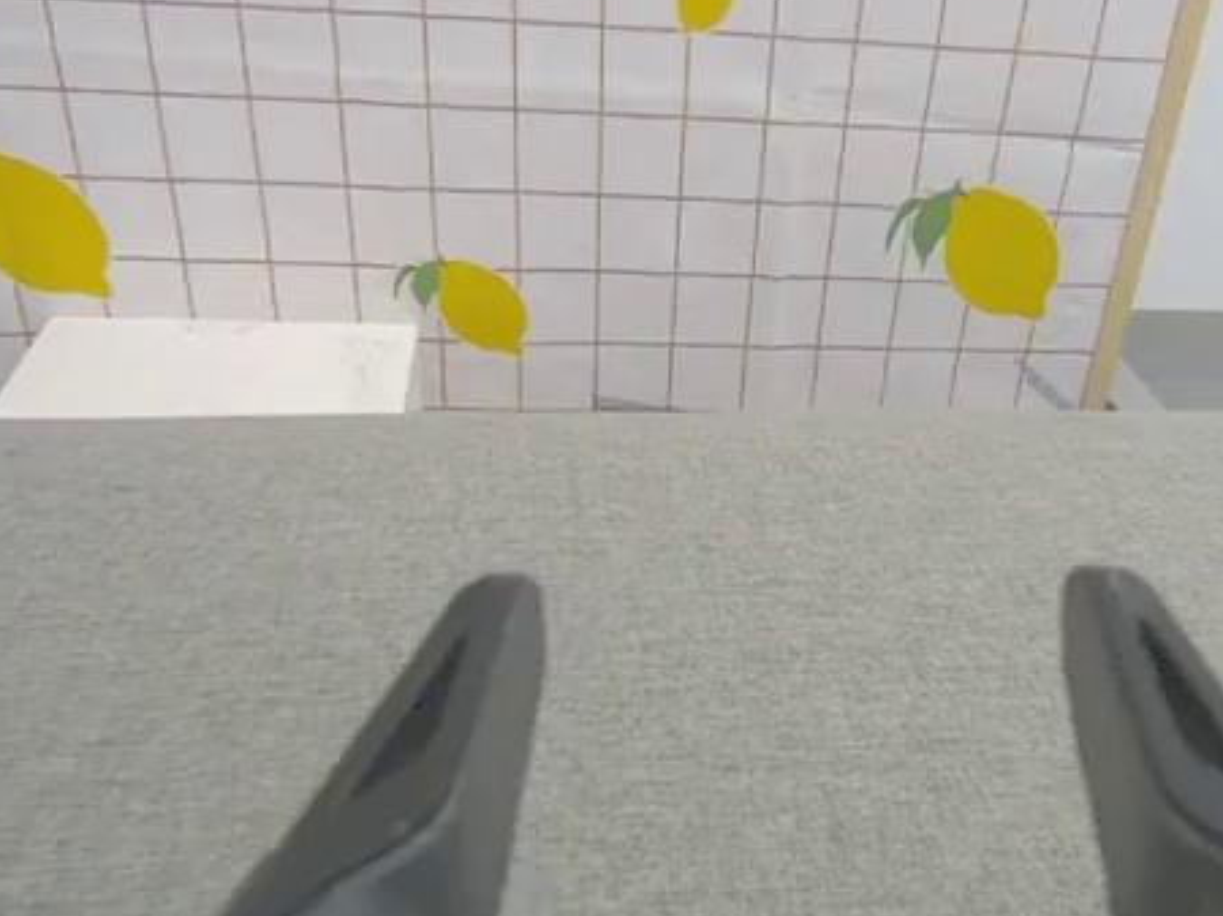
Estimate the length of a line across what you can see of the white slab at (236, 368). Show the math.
Physical size: about 22.4 cm
Edges: (17, 368), (411, 368)
Size in the image = 411 - 17 = 394 px
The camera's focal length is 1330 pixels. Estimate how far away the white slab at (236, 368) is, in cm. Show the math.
Depth = focal length * physical size / size in the image = 1330 * 22.4 / 394 = 75.6 cm
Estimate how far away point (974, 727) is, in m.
0.246
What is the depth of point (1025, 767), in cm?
23.8
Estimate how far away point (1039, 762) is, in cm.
24.0
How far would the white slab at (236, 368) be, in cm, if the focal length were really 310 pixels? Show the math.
Depth = focal length * physical size / size in the image = 310 * 22.4 / 394 = 17.6 cm
